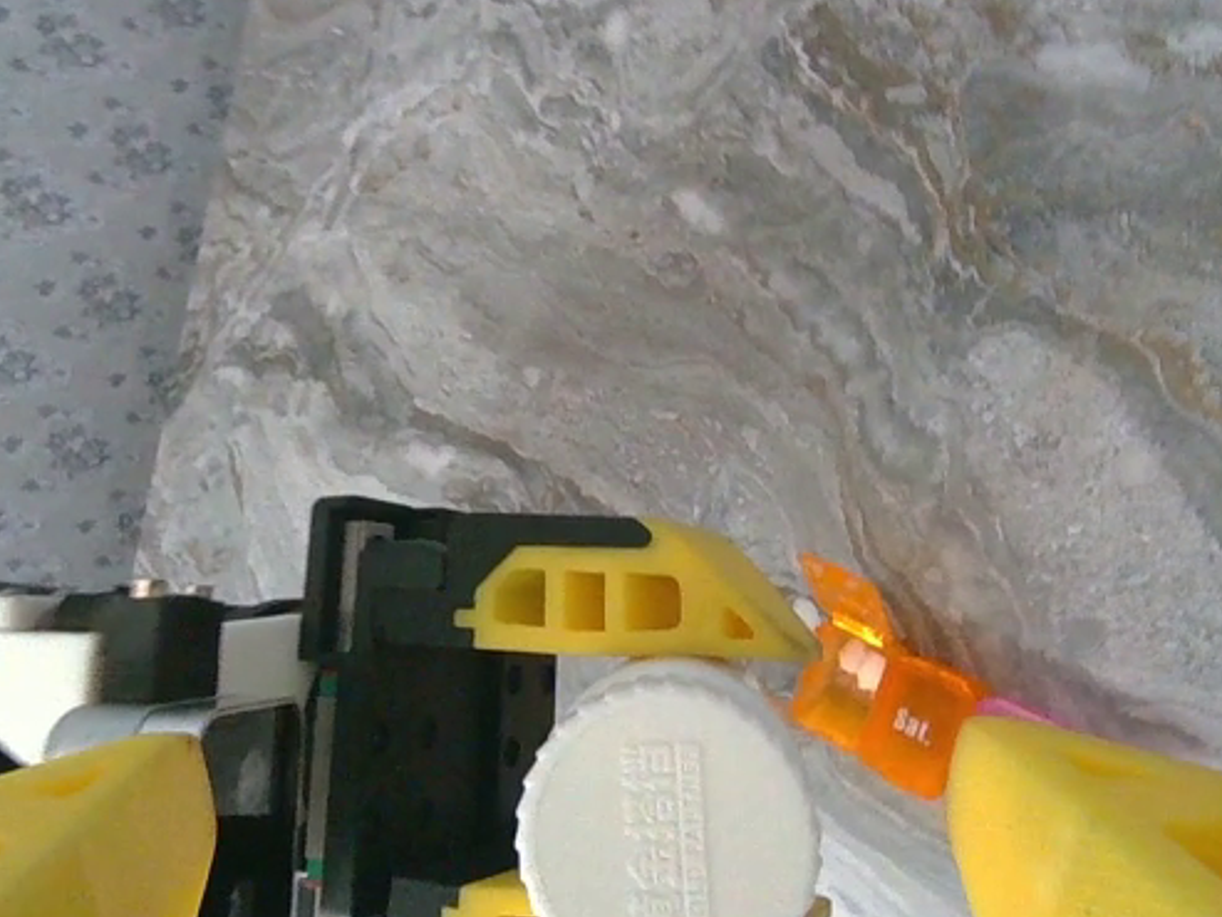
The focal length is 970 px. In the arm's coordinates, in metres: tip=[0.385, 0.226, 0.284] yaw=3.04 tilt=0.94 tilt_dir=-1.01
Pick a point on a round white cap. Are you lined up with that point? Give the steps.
Round white cap: at (668, 838)
Where the gripper would land, going straight down: (810, 734)
Gap right in the image ≈ -0.017 m
Gap up in the image ≈ -0.013 m
Image right, in the arm's axes = (cos(yaw), sin(yaw)) = (cos(3.04), sin(3.04)) = (-0.995, 0.101)
Image up, in the arm's axes = (-sin(yaw), cos(yaw)) = (-0.101, -0.995)
Move = gap right × image right + gap up × image up = -0.017 × (-0.995, 0.101) + (-0.013) × (-0.101, -0.995) = (0.018, 0.011) m
Goal = tip + move = (0.385, 0.226) + (0.018, 0.011) = (0.403, 0.237) m
Length of the move = √(0.018² + 0.011²) = 0.021 m
Lined up (within 0.02 m)? 0.021 ≥ 0.02, so no
